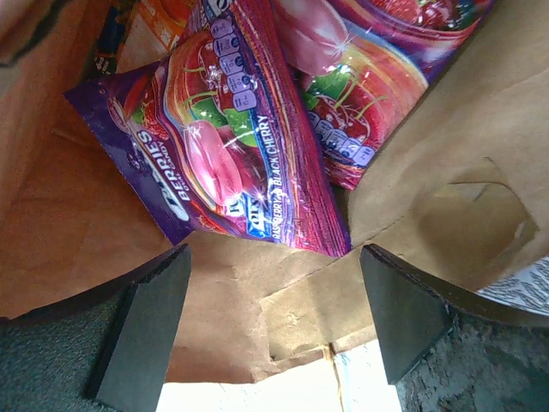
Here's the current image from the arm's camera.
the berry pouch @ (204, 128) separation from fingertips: 7.4cm
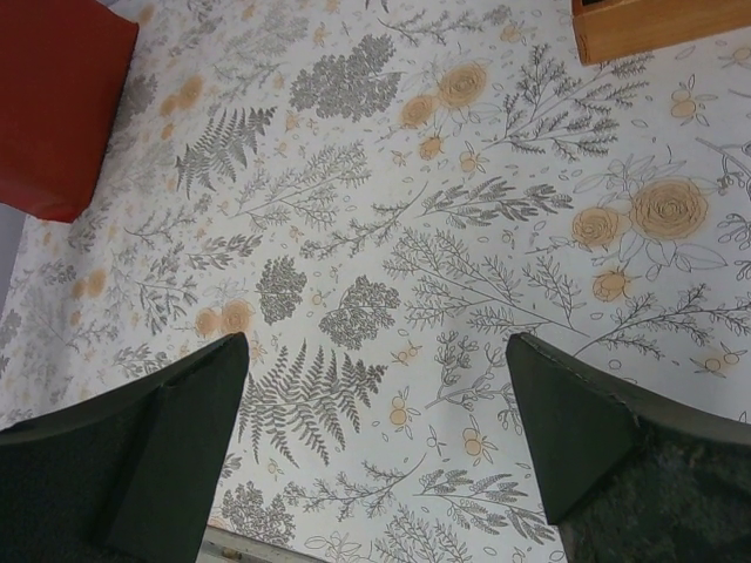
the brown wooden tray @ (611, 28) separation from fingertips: 26.7cm
